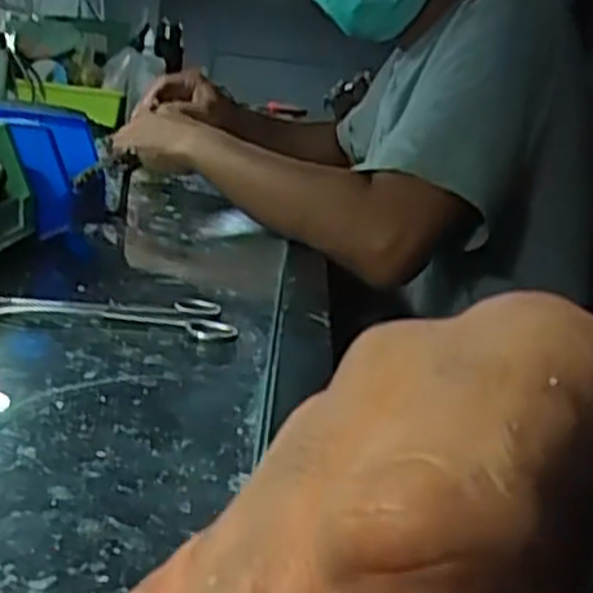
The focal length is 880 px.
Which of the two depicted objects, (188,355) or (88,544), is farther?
(188,355)

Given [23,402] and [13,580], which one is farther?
[23,402]

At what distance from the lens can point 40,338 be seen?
0.442 m

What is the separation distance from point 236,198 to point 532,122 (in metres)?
0.289

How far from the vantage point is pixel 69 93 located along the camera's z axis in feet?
5.224

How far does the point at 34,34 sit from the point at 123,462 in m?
1.429

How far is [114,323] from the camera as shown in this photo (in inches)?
18.74

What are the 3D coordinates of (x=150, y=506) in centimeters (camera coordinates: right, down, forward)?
(-5.0, 7.2, 29.3)

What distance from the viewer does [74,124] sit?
0.690m

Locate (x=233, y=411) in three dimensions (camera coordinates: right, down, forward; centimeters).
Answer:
(-2.8, 5.1, 38.4)

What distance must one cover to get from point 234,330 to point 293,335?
0.043 meters

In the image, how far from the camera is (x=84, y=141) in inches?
27.30

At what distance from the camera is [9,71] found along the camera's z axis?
4.976 ft

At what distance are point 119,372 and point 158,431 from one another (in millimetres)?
64

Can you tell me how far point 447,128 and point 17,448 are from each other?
0.550 meters

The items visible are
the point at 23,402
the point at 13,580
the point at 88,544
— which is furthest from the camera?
the point at 23,402

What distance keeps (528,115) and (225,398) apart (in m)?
0.562

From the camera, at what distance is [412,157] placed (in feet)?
2.488

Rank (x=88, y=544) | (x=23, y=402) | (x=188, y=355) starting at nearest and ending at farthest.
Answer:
(x=88, y=544)
(x=23, y=402)
(x=188, y=355)

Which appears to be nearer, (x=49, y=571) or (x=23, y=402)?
(x=49, y=571)

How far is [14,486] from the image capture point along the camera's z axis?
11.45 inches

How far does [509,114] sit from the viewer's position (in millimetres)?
831

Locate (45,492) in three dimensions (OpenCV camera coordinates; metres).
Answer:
(-0.086, 0.068, 0.290)
